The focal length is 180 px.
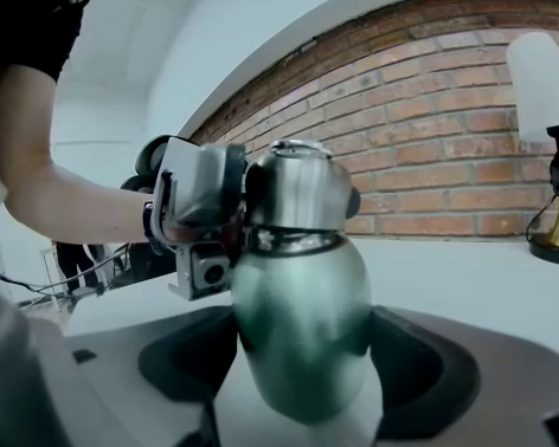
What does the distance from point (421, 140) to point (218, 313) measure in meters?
0.513

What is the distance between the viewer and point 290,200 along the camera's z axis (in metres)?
0.064

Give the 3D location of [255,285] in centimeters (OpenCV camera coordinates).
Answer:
(-1.0, 2.5, 7.0)

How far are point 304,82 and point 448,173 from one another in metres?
0.547

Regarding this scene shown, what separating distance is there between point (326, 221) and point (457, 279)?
0.278 metres

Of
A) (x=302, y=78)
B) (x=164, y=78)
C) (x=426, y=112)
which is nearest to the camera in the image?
(x=426, y=112)

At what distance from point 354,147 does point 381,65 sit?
0.849 feet

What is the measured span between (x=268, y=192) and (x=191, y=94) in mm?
1224

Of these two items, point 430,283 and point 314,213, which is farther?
point 430,283

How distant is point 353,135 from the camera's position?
45.5 centimetres

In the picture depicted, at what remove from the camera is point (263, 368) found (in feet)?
0.234

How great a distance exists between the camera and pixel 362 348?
0.235 feet

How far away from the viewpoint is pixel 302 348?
6.3 cm

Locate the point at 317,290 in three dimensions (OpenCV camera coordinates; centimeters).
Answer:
(1.4, 2.5, 6.3)

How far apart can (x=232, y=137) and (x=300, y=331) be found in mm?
990

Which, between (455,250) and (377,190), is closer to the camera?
(455,250)

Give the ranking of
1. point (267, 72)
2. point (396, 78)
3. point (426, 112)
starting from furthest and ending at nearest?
point (267, 72) > point (396, 78) > point (426, 112)

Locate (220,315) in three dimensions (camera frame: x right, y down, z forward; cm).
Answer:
(-2.8, 4.2, 7.7)

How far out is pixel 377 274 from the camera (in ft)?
0.876

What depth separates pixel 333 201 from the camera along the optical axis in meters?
0.067

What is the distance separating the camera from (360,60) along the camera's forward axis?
387 mm

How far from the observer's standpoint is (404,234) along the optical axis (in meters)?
0.399
